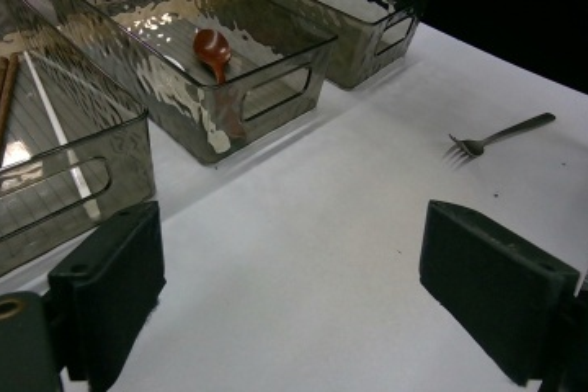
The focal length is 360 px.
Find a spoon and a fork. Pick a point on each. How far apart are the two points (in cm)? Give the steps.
Spoon: at (209, 46), depth: about 38.0 cm
Fork: at (472, 147), depth: about 35.5 cm
Gap across the image: about 29.1 cm
Depth gap = 38.0 - 35.5 = 2.5 cm
Total distance = sqrt(gap across the image^2 + depth gap^2) = sqrt(29.1^2 + 2.5^2) = 29.2 cm
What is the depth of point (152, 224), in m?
0.091
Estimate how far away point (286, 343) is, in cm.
21.2
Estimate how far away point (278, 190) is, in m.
0.291
